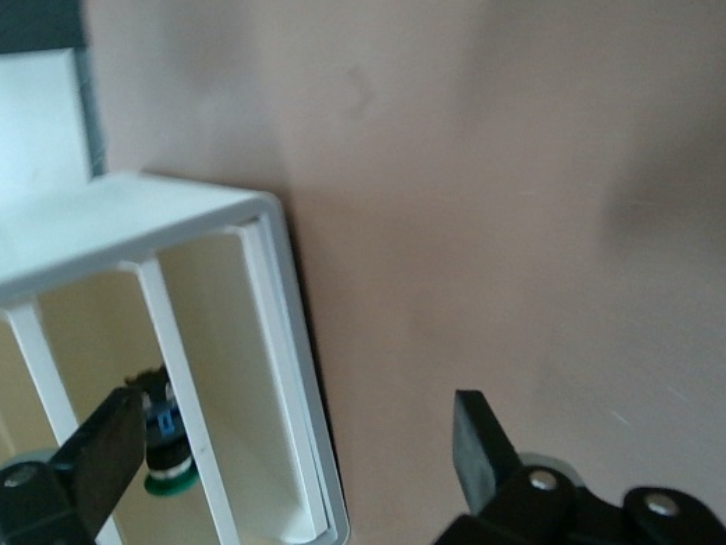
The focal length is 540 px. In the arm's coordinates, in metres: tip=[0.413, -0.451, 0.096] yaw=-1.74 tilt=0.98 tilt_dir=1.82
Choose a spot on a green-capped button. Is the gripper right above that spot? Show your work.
Green-capped button: at (170, 469)
Going straight down, the gripper lands at: (507, 303)
Gap right in the picture ≈ -0.160 m
Gap up in the picture ≈ -0.170 m
Picture right, in the arm's axes = (cos(yaw), sin(yaw)) = (cos(-1.74), sin(-1.74)) = (-0.168, -0.986)
Picture up, in the arm's axes = (-sin(yaw), cos(yaw)) = (0.986, -0.168)
Move = gap right × picture right + gap up × picture up = -0.160 × (-0.168, -0.986) + (-0.170) × (0.986, -0.168) = (-0.141, 0.186) m
Goal = tip + move = (0.413, -0.451) + (-0.141, 0.186) = (0.272, -0.265) m
Distance to move = √((-0.141)² + 0.186²) = 0.233 m
Lined up (within 0.02 m)? 0.233 ≥ 0.02, so no
